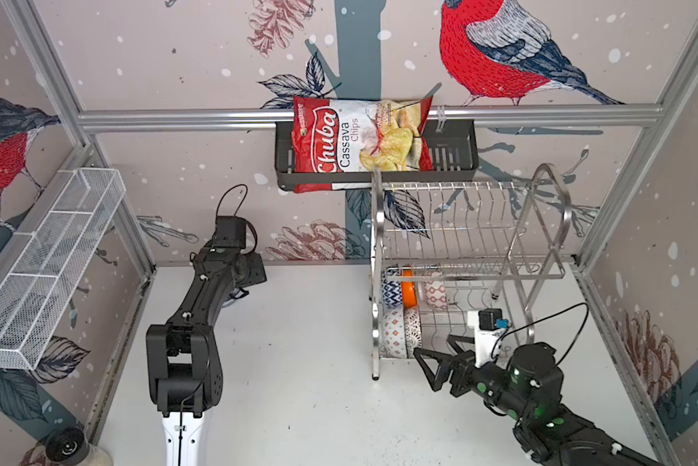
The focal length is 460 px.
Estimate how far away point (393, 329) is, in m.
0.935
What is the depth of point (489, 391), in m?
0.715
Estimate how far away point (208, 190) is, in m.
1.129
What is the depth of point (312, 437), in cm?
92.4
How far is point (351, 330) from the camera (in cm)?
111.9
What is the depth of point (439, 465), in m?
0.884
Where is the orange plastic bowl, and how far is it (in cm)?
(410, 297), 101.3 cm
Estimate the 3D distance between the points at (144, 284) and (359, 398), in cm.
69.2
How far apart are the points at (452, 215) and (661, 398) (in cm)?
61.6
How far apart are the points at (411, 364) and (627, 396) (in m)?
0.474
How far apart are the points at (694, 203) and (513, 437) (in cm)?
62.6
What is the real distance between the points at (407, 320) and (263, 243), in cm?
51.5
